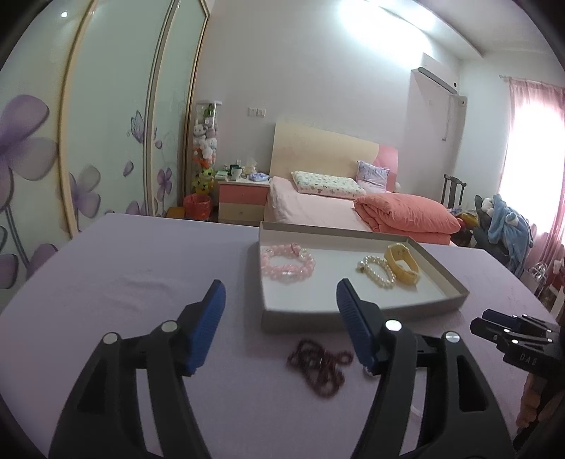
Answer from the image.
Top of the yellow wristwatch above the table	1.5 inches
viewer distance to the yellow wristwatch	14.0 inches
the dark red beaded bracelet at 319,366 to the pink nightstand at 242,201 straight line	72.3 inches
